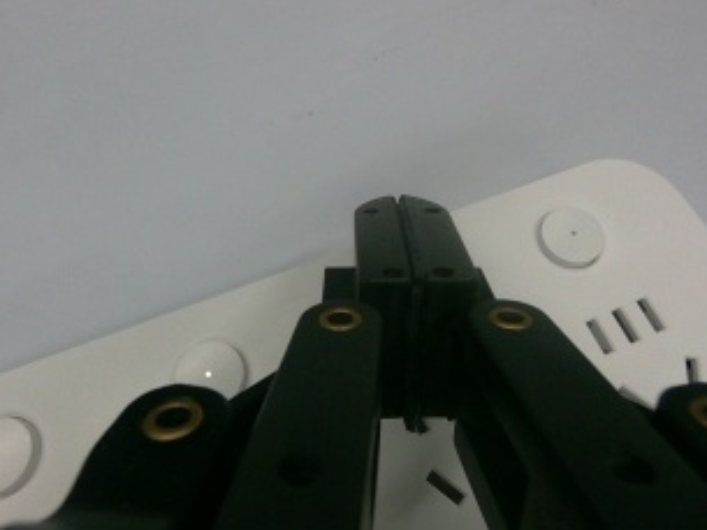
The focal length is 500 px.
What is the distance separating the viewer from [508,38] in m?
0.184

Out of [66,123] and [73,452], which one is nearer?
[73,452]

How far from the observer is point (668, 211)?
4.65 inches

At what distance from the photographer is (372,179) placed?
15.9 centimetres

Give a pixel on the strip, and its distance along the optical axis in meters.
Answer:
(589, 290), 0.111 meters

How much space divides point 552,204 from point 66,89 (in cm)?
16.7

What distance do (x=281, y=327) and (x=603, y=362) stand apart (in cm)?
6.8

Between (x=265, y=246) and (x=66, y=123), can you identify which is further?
(x=66, y=123)

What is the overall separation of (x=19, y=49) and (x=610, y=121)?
213mm

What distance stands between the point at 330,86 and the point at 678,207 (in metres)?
0.114

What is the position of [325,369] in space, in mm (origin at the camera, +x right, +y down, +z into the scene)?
(-4, 13, 64)

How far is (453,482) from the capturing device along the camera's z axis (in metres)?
0.096

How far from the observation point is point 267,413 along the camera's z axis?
0.057 meters

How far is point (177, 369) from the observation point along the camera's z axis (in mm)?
104

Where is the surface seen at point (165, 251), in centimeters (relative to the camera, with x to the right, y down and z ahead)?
(-5.6, -0.4, 15.0)

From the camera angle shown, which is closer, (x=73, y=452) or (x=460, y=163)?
(x=73, y=452)

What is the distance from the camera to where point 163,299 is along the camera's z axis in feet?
0.472

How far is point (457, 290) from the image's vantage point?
0.080m
